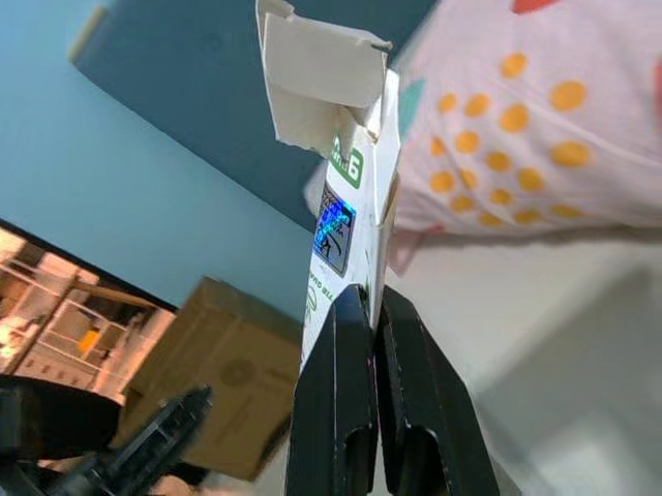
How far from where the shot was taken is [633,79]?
0.544 ft

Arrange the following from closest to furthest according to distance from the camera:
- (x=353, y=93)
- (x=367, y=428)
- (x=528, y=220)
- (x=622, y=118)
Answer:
(x=367, y=428), (x=353, y=93), (x=622, y=118), (x=528, y=220)

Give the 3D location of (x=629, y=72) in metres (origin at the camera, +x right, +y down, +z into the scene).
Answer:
(0.118, -0.068, 0.167)

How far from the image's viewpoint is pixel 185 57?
0.888 m

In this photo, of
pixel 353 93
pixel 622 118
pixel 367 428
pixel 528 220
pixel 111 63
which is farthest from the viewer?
pixel 111 63

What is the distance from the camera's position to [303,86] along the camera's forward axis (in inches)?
4.19

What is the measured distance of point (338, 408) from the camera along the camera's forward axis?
67 mm

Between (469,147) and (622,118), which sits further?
(469,147)

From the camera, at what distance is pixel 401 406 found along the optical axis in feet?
0.223

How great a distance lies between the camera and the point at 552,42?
0.196m

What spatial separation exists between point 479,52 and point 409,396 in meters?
0.231

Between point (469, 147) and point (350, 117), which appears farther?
point (469, 147)

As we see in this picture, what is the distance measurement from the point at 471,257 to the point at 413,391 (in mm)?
272

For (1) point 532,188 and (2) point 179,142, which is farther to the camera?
(2) point 179,142

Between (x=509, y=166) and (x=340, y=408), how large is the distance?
191mm

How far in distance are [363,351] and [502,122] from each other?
18.3 centimetres

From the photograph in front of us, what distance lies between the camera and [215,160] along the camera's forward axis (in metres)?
0.951

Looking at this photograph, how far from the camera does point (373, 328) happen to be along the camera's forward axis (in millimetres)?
86

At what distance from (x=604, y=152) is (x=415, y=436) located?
170 millimetres

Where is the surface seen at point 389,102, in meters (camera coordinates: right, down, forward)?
(0.013, -0.032, 0.094)

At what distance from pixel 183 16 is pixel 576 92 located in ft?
2.951

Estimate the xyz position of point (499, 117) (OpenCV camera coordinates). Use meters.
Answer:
(0.087, -0.066, 0.220)

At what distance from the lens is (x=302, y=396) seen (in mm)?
71
